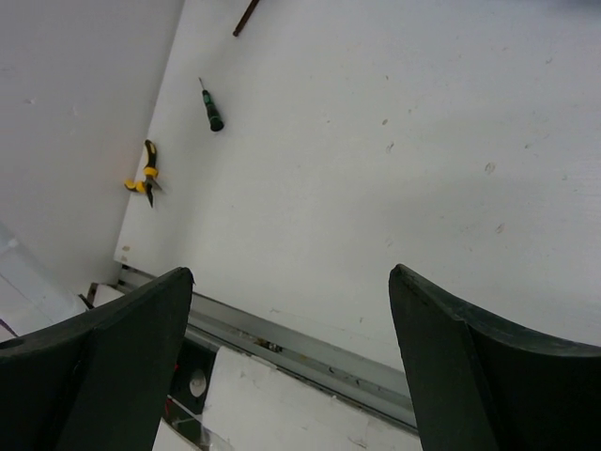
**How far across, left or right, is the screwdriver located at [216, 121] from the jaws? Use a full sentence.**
The left-right offset of the screwdriver located at [216, 121] with respect to the end effector is 4.5 inches left.

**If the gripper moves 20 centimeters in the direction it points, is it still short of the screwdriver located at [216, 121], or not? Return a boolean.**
true

